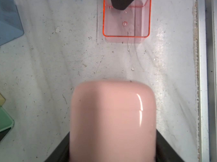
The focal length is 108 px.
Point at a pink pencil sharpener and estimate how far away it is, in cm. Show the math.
Pixel: (113, 116)
Edge pixels: (70, 120), (155, 120)
Size in pixels = 155 - 70 = 85 px
True size ≈ 4.9 cm
Depth = focal length · true size / size in pixels = 108 · 4.9 / 85 = 6.2 cm
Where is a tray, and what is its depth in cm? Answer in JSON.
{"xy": [126, 26], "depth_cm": 14.1}
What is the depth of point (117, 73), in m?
0.137
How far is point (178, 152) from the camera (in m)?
0.126
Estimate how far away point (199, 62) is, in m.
0.133
